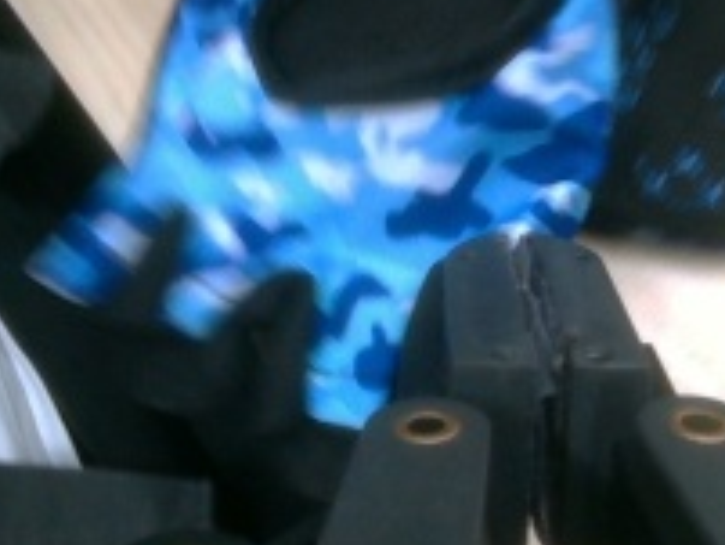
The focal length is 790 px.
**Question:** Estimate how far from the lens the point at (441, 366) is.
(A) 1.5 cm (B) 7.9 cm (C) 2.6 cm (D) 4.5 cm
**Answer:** (B) 7.9 cm

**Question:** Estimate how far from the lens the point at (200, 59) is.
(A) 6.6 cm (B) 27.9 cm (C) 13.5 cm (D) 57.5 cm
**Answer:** (C) 13.5 cm

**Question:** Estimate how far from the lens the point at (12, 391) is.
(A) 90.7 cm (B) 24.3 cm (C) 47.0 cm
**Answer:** (B) 24.3 cm

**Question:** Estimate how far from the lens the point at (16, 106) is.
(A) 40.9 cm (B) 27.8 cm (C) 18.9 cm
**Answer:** (B) 27.8 cm

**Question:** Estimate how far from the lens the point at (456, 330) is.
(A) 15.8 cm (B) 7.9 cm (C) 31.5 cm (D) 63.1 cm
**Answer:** (B) 7.9 cm

